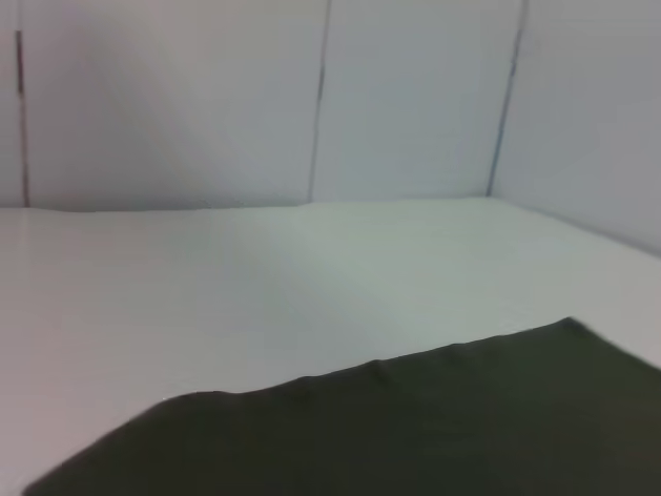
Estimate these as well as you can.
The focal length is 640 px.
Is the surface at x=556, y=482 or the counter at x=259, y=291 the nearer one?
the surface at x=556, y=482
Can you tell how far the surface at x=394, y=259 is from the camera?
78.4 centimeters
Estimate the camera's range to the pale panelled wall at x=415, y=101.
101.9 centimeters
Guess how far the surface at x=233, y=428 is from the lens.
41.2 centimeters
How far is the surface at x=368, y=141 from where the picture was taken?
100.1 centimeters
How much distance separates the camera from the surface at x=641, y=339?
63.0 centimeters
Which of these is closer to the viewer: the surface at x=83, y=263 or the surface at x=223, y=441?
the surface at x=223, y=441
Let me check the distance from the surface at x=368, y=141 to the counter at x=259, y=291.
44.1 centimeters
